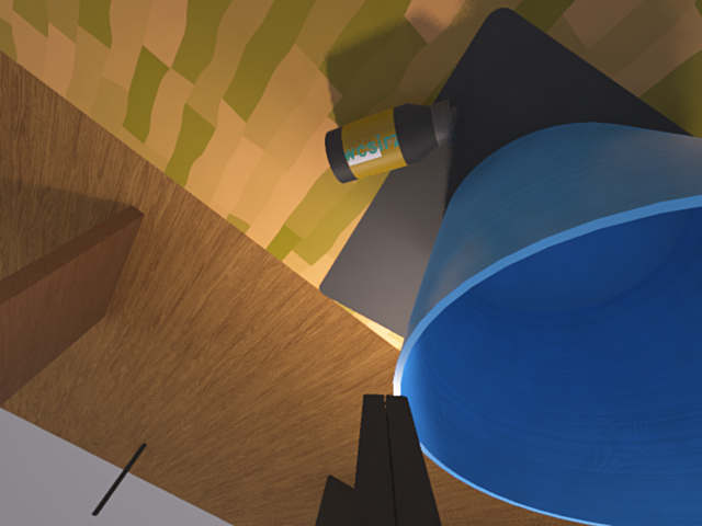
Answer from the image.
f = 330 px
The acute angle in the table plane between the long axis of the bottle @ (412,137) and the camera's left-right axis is 21°.
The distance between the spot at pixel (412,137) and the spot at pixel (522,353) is 0.228 m.
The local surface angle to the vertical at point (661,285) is 9°.
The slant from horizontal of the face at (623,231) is 0°.
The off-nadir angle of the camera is 38°.
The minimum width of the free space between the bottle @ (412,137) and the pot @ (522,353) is 0.029 m.
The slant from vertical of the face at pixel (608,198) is 7°.
